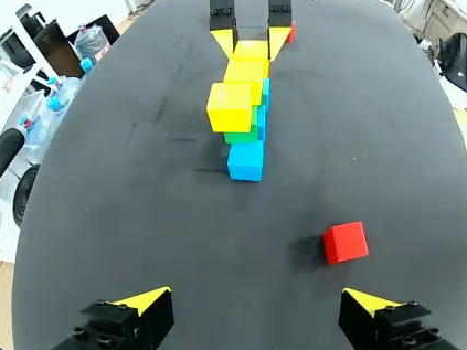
- Can you tell whether the blue cube at (246,158) is broader than 2 cm? Answer yes or no.
- Yes.
